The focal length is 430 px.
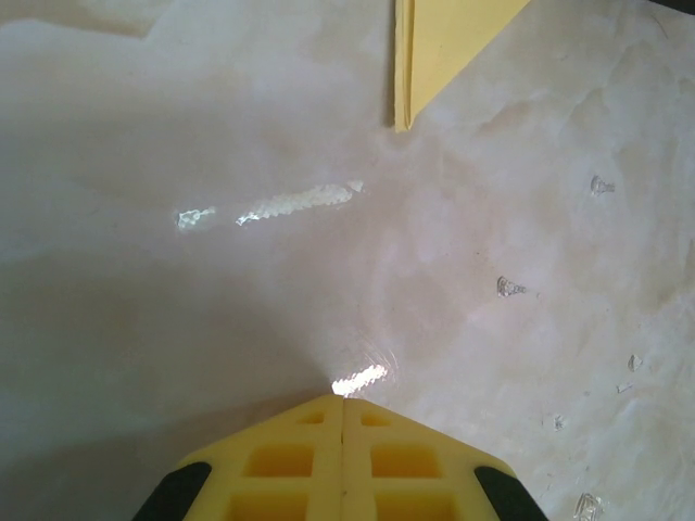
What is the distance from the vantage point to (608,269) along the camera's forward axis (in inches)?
5.74

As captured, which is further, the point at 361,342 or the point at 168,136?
the point at 361,342

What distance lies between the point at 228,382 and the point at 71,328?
29 mm

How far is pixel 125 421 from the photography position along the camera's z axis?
0.242 feet

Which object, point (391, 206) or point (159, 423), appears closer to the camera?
point (159, 423)

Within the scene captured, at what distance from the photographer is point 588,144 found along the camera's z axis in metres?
0.134

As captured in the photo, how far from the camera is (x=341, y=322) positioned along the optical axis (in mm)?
94

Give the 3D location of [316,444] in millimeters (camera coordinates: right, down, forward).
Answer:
(-4, 30, 70)

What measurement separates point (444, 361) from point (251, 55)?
0.084 meters

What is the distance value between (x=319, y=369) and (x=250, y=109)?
0.179 feet

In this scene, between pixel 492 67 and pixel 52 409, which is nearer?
pixel 52 409

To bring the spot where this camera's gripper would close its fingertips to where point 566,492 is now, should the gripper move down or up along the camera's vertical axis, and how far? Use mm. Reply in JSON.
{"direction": "down", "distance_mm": 44}

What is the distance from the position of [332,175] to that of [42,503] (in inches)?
3.03

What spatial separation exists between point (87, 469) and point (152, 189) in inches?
1.91

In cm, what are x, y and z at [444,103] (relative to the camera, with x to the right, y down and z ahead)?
(2.5, -3.9, 10.3)

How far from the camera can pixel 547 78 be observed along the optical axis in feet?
0.399

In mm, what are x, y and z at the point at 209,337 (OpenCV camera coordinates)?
(-25, 14, 80)

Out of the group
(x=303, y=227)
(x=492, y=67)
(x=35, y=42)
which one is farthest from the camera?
(x=492, y=67)

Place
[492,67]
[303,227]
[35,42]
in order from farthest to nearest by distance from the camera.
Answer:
[492,67] > [303,227] > [35,42]

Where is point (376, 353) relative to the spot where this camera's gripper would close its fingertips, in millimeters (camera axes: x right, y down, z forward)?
(7, -14, 5)

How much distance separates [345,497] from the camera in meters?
0.056

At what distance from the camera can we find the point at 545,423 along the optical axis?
0.135 metres

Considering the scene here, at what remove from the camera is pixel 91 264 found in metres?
0.069

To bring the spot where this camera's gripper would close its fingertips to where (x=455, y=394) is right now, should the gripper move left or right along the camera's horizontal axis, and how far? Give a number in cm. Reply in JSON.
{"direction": "right", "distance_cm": 3.0}

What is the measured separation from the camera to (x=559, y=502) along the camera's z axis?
0.143 meters

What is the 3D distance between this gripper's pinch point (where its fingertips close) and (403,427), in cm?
2.1

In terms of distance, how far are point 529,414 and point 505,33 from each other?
110 millimetres
